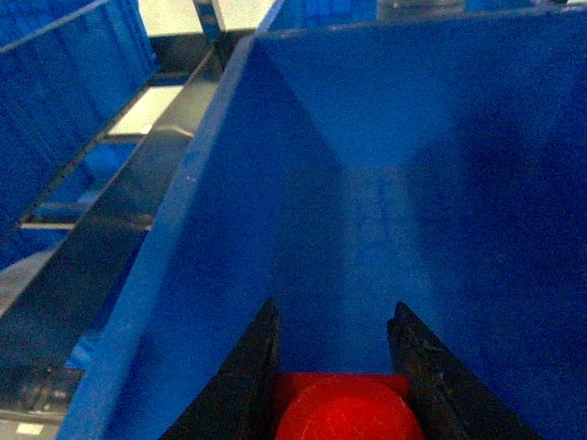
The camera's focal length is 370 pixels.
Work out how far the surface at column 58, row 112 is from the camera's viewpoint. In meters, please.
0.545m

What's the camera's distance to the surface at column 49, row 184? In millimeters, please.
531mm

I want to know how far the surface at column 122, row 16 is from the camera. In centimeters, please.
69.8cm

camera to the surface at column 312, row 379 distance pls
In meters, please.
0.077m

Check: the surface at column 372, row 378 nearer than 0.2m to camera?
yep

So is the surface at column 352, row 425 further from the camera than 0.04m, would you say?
yep

